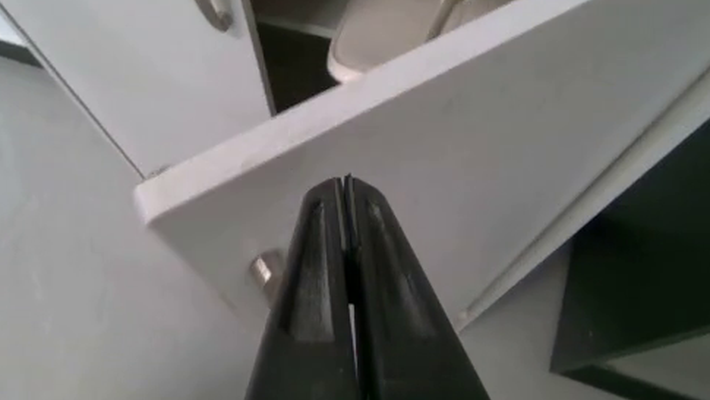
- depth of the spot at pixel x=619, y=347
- I'd say 68.3 cm.
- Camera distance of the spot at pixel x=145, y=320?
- Roughly 96.1 cm.
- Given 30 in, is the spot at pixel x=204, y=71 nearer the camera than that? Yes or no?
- Yes
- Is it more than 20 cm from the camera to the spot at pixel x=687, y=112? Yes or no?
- Yes
